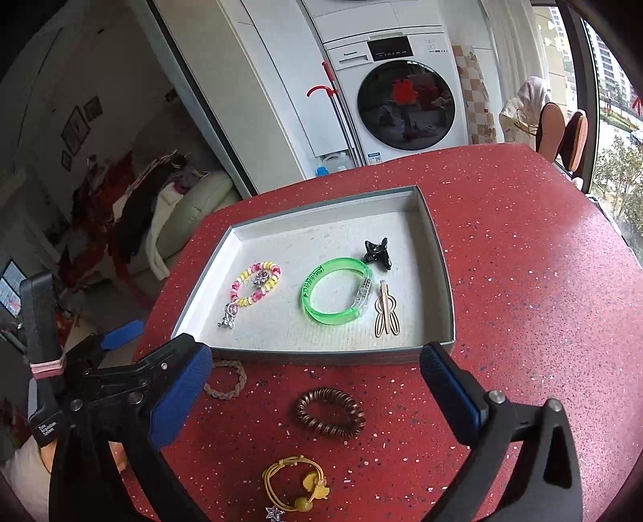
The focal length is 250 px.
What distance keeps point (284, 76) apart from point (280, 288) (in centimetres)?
119.5

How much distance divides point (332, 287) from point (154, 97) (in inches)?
92.10

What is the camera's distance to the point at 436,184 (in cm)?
32.4

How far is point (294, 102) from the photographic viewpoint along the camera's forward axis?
1.045m

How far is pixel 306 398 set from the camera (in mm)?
183

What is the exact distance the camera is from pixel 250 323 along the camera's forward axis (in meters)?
0.269

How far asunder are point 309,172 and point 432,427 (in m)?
1.186

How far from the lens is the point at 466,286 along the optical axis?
0.205m

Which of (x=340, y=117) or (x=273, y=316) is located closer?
(x=273, y=316)

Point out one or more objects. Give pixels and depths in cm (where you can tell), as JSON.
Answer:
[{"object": "brown coil hair tie", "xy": [330, 412]}, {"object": "green bangle", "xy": [337, 290]}, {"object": "brown braided band", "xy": [226, 380]}, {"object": "small silver star", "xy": [274, 513]}, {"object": "beige hair clip", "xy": [386, 311], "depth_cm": 21.7}, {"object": "yellow hair tie", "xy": [297, 484]}]

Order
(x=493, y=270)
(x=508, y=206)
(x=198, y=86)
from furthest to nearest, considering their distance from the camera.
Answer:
(x=198, y=86) > (x=508, y=206) > (x=493, y=270)

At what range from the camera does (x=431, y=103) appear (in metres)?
0.890

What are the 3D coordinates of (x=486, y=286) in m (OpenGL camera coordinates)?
(0.164, -0.012, -0.195)

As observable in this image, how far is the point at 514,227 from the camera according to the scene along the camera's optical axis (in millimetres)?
220

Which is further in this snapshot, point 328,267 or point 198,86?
point 198,86

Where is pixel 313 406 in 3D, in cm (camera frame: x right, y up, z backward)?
(-0.1, -11.1, -18.6)

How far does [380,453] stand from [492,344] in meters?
0.124

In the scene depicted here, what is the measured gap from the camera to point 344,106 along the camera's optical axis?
89.8 cm
